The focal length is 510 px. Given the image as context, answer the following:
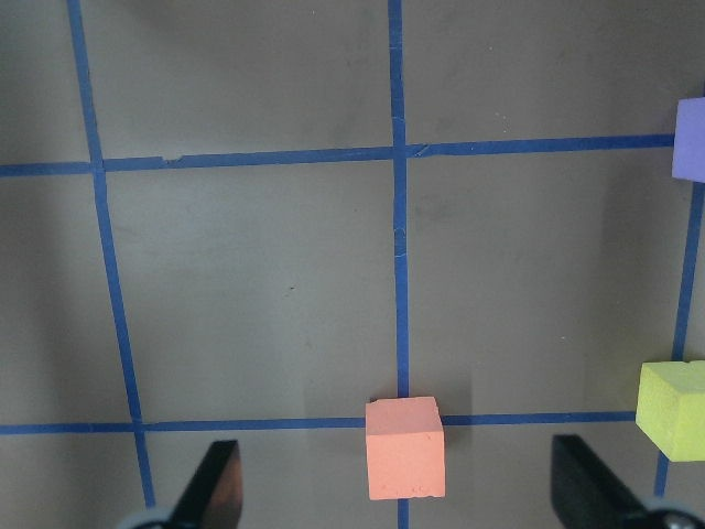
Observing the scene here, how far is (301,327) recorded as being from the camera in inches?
17.46

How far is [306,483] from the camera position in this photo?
1.581 ft

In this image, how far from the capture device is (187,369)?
457mm

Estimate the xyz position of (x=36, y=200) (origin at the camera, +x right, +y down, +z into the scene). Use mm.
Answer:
(-268, -51, 422)

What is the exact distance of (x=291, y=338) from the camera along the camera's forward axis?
1.465 feet

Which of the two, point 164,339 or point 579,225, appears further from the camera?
point 164,339

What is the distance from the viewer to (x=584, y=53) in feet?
1.254

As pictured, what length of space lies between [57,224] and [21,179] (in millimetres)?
46

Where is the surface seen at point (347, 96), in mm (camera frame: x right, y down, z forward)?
(-9, -128, 395)

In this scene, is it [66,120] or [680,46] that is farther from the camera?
[66,120]

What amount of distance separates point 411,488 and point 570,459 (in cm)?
30.6

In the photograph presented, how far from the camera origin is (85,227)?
0.427 metres

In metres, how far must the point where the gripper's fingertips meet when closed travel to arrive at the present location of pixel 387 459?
0.261

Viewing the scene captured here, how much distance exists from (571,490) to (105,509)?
1.674 ft

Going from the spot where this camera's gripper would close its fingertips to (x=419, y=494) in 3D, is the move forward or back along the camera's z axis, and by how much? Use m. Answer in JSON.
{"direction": "forward", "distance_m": 0.250}

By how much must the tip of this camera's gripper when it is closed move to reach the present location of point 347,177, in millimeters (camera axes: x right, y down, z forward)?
(-20, -127, 251)

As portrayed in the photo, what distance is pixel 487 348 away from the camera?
444 mm

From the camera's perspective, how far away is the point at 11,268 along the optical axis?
17.23 inches

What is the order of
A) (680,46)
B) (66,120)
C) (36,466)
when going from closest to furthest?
(680,46), (66,120), (36,466)

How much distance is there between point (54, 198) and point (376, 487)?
355mm

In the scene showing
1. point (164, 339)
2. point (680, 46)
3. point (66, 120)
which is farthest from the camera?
point (164, 339)

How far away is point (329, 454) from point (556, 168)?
32.1cm

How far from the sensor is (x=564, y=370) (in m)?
0.447

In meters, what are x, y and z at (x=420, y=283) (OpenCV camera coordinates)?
(0.052, 0.019, 0.431)

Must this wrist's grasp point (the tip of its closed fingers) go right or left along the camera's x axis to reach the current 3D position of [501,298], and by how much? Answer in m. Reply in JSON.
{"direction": "right", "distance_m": 0.110}

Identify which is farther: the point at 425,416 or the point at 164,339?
the point at 164,339

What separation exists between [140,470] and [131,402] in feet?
0.234
